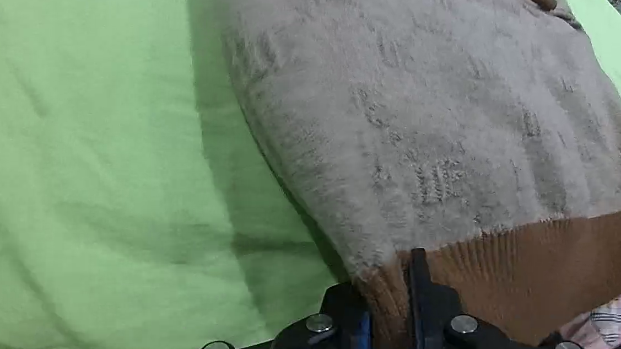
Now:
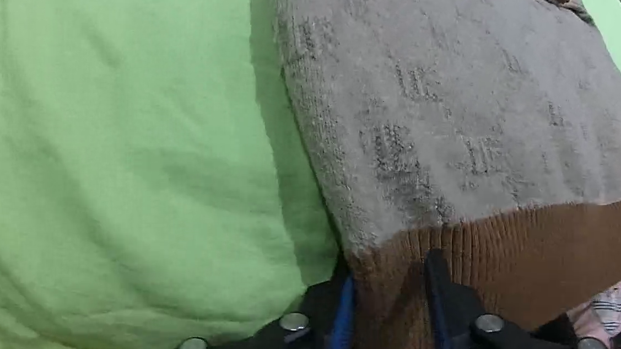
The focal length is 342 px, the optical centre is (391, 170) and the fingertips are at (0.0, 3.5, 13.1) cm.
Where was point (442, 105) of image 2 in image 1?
[390, 130]
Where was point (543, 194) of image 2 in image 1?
[513, 215]
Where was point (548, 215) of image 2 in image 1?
[521, 236]
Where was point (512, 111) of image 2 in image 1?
[474, 127]
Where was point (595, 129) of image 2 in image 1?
[579, 139]
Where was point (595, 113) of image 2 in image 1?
[579, 122]
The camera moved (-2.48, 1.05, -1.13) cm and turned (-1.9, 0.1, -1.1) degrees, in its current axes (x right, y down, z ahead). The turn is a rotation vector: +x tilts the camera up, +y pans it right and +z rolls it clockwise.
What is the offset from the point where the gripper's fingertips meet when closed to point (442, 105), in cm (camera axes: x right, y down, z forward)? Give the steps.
In image 1: (390, 130)
Lens distortion: small
With the camera's turn undone = (390, 130) rotated by (1.9, -0.1, 1.1) degrees = (390, 118)
Parallax in x = 390 − 442 = -52 px
Pixels from centre = 390 − 391 = -1 px
Depth = (focal length × move right − pixels from centre × move ahead) ÷ parallax = (342 × (-2.48) − (-1) × (-1.13)) ÷ (-52) = (-848.16 − 1.13) ÷ (-52) = -849.29 ÷ (-52) = 16.3 cm
Right of the camera = (x − centre x) × depth ÷ focal length = (442 − 391) × 16.3 ÷ 342 = 2.4 cm
Down from the camera = (y − centre y) × depth ÷ focal length = (105 − 170) × 16.3 ÷ 342 = -3.1 cm
Offset = (right, down, depth) − fingertips = (2.4, -3.1, 16.3) − (0.0, 3.5, 13.1) = (2.4, -6.6, 3.2) cm
Between the fingers? no
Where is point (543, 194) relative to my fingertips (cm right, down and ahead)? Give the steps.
In image 1: (513, 215)
Lens distortion: too large to triangulate
Estimated depth ≈ 18.0 cm
Right of the camera ≈ 8.6 cm
Down from the camera ≈ 1.4 cm
Offset = (right, down, depth) − fingertips = (8.6, 1.4, 18.0) − (0.0, 3.5, 13.1) = (8.6, -2.1, 4.9) cm
Between the fingers? no
